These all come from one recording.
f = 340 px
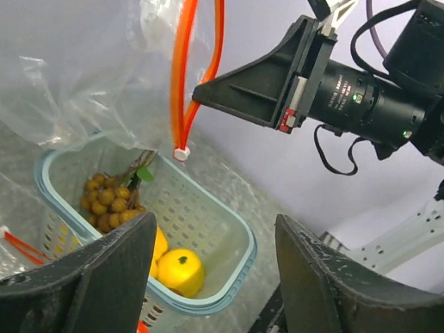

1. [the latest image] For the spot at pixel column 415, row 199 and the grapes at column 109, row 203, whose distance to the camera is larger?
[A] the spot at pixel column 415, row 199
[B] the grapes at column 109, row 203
[A] the spot at pixel column 415, row 199
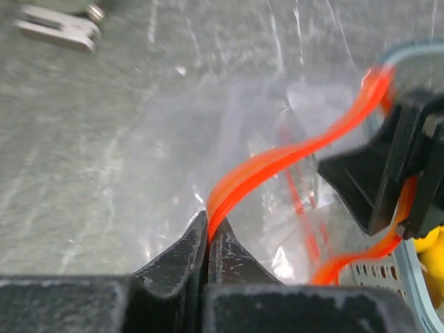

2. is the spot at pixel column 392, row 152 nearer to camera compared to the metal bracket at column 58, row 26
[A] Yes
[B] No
[A] Yes
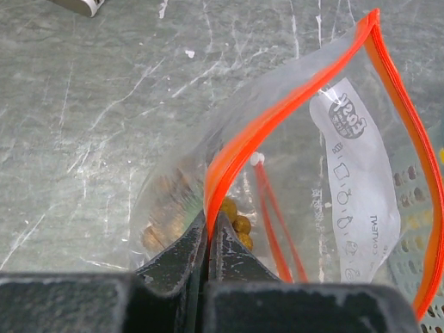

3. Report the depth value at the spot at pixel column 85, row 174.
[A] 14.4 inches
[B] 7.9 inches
[A] 14.4 inches
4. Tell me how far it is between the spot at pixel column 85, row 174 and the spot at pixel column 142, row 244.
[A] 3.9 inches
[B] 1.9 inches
[A] 3.9 inches
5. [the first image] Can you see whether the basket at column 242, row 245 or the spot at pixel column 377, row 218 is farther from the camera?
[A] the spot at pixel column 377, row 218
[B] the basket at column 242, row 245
[A] the spot at pixel column 377, row 218
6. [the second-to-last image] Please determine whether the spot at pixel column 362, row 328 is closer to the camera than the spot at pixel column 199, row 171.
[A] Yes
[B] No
[A] Yes
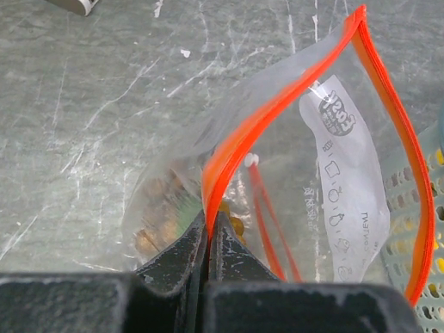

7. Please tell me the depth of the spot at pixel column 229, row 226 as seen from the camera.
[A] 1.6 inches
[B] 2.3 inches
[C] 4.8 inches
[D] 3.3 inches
[C] 4.8 inches
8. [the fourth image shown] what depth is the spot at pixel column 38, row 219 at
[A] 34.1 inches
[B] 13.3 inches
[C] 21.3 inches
[B] 13.3 inches
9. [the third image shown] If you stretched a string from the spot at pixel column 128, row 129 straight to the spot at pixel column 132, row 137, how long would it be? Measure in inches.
0.4 inches.
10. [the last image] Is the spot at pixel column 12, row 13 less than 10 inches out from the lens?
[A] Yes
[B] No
[B] No
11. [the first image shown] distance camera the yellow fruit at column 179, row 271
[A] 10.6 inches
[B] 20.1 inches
[B] 20.1 inches
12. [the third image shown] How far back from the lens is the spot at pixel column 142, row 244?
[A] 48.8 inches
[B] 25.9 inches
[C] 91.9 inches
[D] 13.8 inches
[D] 13.8 inches
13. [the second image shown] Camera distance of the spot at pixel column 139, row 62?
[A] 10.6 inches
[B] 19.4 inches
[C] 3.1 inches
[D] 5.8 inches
[B] 19.4 inches
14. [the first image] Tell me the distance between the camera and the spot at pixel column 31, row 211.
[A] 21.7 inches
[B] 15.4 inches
[A] 21.7 inches
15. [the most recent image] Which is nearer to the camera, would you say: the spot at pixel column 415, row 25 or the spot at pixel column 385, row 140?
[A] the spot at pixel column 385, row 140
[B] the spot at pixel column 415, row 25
[A] the spot at pixel column 385, row 140
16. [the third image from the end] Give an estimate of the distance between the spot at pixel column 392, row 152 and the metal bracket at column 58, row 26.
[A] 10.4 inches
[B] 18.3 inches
[B] 18.3 inches
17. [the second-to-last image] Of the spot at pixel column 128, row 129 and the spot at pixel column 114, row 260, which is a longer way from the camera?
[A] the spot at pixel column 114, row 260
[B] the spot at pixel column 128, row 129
[B] the spot at pixel column 128, row 129
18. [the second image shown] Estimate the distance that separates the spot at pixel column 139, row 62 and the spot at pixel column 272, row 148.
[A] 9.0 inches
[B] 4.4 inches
[A] 9.0 inches
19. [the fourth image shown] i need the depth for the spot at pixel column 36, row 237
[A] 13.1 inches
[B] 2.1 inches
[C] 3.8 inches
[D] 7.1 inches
[A] 13.1 inches
